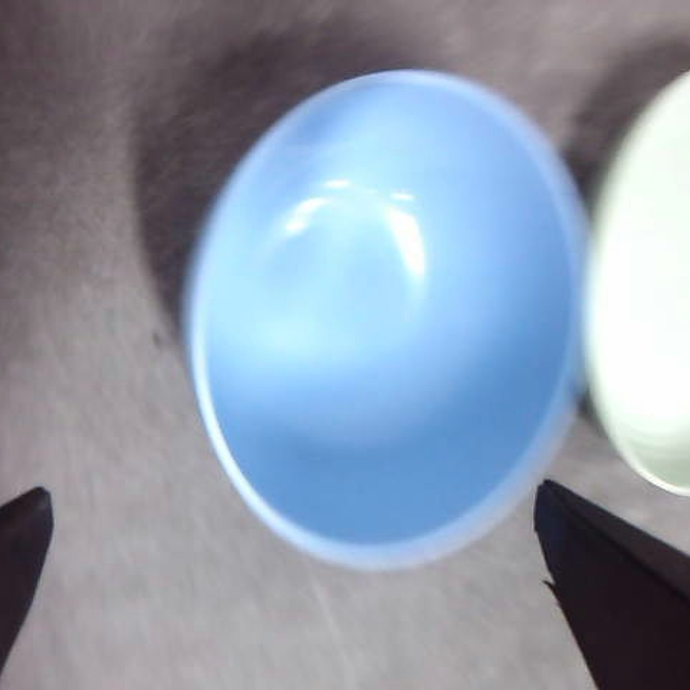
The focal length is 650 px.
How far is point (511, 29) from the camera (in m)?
0.259
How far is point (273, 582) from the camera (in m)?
0.243
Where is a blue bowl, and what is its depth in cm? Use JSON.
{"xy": [383, 309], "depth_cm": 24.2}
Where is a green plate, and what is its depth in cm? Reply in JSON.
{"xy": [667, 258], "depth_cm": 30.6}
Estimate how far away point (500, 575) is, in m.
0.297
